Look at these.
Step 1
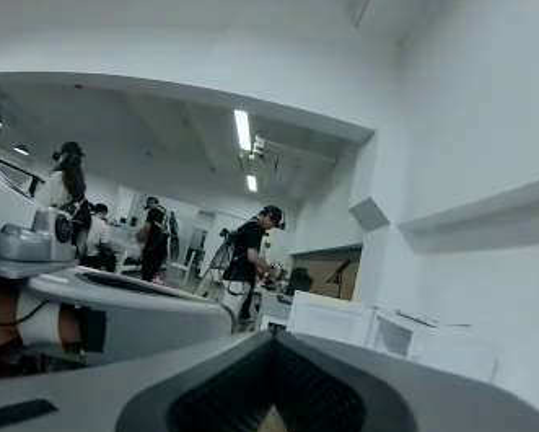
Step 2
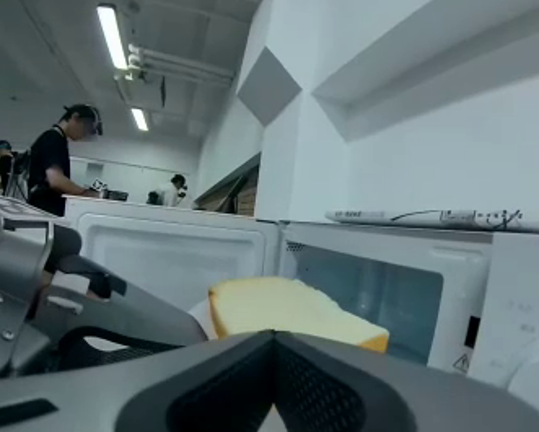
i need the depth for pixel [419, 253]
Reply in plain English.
It's roughly 0.18m from the lens.
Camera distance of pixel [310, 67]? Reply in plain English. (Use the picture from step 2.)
Somewhere near 0.81m.
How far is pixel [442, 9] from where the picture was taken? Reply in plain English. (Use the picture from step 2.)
Its depth is about 0.35m.
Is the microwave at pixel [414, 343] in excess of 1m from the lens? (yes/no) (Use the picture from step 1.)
no
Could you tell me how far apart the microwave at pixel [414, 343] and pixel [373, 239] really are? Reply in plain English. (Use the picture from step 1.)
Looks like 1.01m.
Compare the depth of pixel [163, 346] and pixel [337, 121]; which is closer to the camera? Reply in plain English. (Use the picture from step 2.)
Pixel [163, 346], I think.
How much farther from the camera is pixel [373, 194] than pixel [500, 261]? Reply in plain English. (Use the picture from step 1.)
0.70m more distance.
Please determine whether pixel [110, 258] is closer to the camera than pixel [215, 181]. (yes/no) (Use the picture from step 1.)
yes
